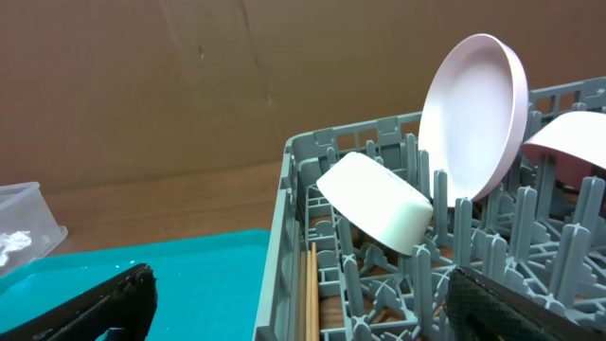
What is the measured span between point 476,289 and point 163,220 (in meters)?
0.534

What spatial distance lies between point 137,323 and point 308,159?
1.319ft

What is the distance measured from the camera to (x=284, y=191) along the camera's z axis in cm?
32.1

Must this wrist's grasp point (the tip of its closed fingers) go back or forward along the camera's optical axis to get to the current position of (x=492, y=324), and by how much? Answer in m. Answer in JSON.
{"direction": "back", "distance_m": 0.021}

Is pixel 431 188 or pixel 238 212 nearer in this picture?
pixel 431 188

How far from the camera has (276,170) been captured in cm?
61.9

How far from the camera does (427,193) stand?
0.377 metres

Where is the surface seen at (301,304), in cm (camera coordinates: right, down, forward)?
(0.1, 11.7, 26.5)

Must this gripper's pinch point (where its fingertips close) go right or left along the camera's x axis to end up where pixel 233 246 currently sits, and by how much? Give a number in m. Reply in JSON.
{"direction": "left", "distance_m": 0.091}

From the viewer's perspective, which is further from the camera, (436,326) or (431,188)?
(431,188)

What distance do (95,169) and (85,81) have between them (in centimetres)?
20.6

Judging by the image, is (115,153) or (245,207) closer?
(245,207)

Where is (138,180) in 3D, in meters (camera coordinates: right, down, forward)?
(-0.379, 0.026, 0.717)

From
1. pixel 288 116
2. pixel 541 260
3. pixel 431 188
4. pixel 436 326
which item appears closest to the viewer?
pixel 436 326

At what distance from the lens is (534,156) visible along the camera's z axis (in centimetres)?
30.3

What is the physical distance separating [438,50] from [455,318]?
548 millimetres

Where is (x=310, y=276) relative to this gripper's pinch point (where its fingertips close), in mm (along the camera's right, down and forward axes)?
(10, 70, 208)

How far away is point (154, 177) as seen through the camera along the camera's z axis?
0.710m

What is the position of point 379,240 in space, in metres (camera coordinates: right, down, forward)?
(0.065, 0.058, 0.254)

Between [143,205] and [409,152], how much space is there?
49.9 cm

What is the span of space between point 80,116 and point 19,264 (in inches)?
12.73

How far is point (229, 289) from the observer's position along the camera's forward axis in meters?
0.348

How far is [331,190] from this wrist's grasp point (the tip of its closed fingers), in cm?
18.6

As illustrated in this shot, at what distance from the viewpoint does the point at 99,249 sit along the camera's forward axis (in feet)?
1.587

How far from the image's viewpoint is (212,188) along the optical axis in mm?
604

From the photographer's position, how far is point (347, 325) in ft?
0.855

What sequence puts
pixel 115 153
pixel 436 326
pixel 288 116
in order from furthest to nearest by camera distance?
1. pixel 115 153
2. pixel 288 116
3. pixel 436 326
